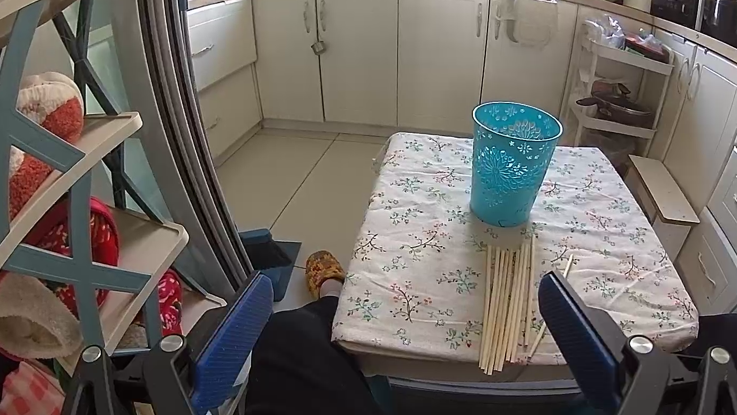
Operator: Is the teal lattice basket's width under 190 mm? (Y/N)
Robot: Y
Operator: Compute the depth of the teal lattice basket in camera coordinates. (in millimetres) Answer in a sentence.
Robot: The z-distance from the camera to the teal lattice basket is 402 mm.
